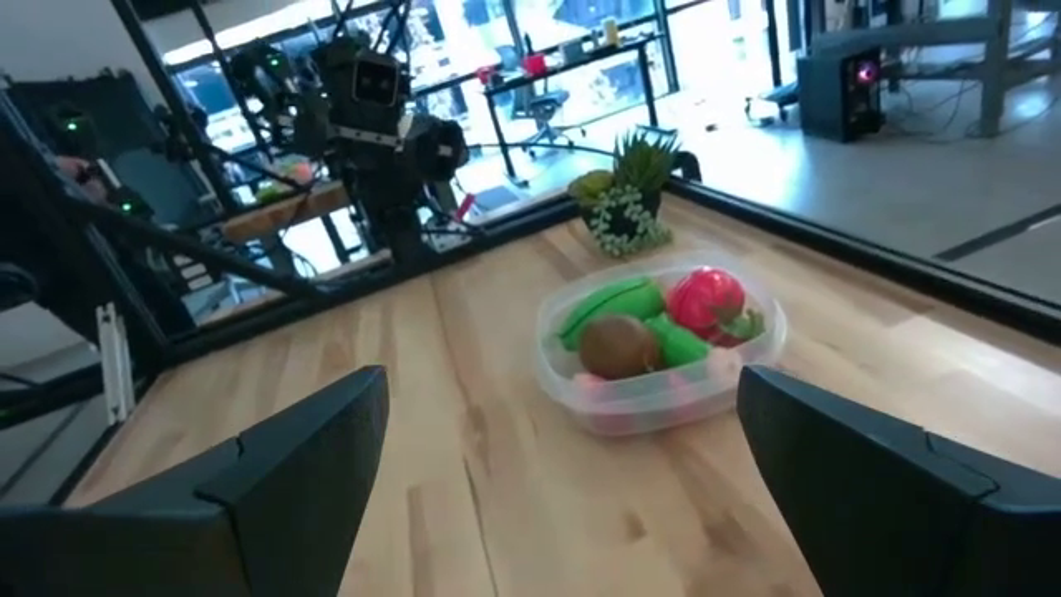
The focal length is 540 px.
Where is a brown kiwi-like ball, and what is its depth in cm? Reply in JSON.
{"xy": [617, 340], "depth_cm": 37.5}
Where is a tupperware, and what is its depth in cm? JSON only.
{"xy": [657, 400], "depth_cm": 32.5}
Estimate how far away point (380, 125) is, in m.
0.56
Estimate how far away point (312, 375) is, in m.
0.56
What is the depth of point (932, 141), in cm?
299.6
